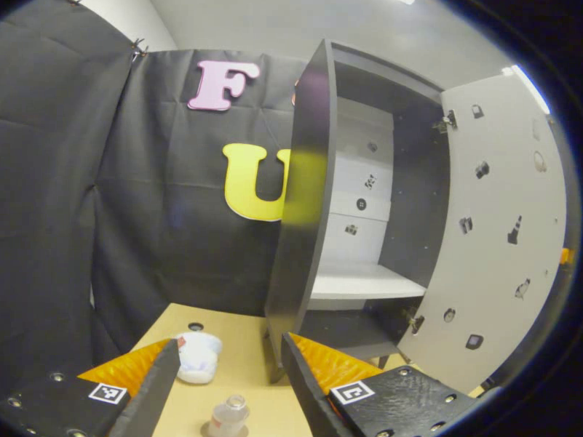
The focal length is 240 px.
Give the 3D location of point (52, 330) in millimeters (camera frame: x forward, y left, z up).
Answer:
(406, 839, -493)

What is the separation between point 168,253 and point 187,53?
1.12 meters

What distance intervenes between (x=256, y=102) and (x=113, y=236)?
3.078 ft

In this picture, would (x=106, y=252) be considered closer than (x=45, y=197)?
No

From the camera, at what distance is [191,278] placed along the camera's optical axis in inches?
35.27

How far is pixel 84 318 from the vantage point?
602mm

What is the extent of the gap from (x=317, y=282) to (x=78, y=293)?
920mm

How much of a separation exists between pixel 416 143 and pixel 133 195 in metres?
1.09

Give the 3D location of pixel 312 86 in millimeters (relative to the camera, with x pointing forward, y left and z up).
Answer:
(568, -87, 421)

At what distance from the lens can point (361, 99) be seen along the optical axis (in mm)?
728

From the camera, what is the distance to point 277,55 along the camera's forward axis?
3.187 feet

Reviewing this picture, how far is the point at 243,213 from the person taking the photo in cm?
93.2

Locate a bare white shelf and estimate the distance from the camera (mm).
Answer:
(362, 281), 600 mm

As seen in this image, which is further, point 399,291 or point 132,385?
point 399,291

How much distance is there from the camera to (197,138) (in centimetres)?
86.8

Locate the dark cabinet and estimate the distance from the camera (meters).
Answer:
(303, 198), 0.602 meters

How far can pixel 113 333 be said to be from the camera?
30.37 inches

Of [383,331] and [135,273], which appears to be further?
[135,273]

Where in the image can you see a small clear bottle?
(228, 417)

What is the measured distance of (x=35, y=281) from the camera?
37.2 cm
